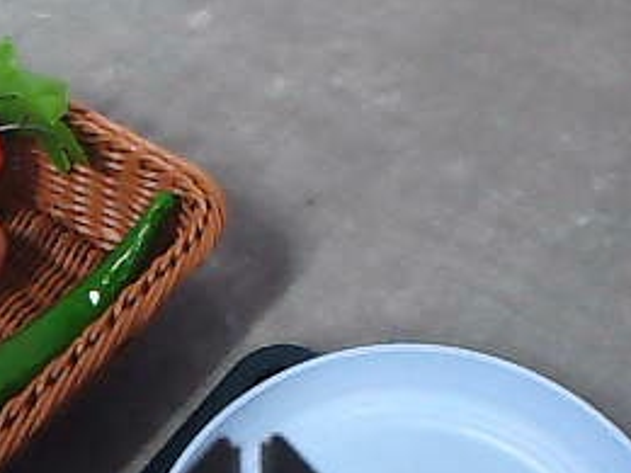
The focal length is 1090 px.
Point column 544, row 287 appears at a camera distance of 51.2 centimeters.
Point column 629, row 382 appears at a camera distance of 47.7 centimeters.
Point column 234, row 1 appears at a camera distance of 66.8 centimeters.
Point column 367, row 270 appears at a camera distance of 52.4 centimeters.
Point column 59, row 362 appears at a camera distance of 42.5 centimeters.
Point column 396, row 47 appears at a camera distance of 62.8 centimeters.
